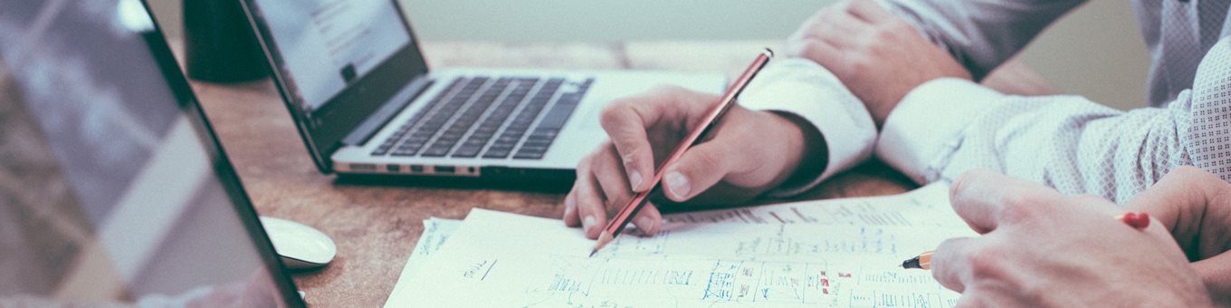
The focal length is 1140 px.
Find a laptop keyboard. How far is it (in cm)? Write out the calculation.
Pixel: (488, 119)
Edges: (372, 153), (588, 86)
Span in pixels = sqrt((588 - 372)^2 + (153 - 86)^2) = 226 px
True span ≈ 17.2 cm
Distance = focal length * true span / span in pixels = 1140 * 17.2 / 226 = 86.8 cm
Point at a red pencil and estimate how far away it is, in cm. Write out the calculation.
Pixel: (681, 149)
Edges: (590, 255), (769, 51)
Span in pixels = sqrt((769 - 590)^2 + (255 - 51)^2) = 271 px
True span ≈ 16.9 cm
Distance = focal length * true span / span in pixels = 1140 * 16.9 / 271 = 71.1 cm
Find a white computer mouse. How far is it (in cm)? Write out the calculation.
Pixel: (300, 243)
Edges: (261, 223), (332, 259)
Span in pixels = sqrt((332 - 261)^2 + (259 - 223)^2) = 80 px
True span ≈ 4.7 cm
Distance = focal length * true span / span in pixels = 1140 * 4.7 / 80 = 67.0 cm
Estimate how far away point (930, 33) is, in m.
0.951
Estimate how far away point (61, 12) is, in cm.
47.6
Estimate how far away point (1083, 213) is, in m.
0.506
